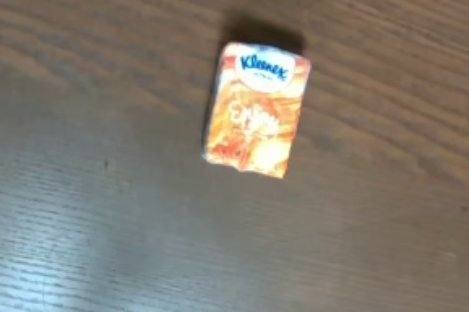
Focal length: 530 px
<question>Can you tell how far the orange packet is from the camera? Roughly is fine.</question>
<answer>About 31 centimeters.</answer>
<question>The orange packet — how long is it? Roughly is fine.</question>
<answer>About 8 centimeters.</answer>
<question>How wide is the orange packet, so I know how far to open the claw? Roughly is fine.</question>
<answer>About 5 centimeters.</answer>
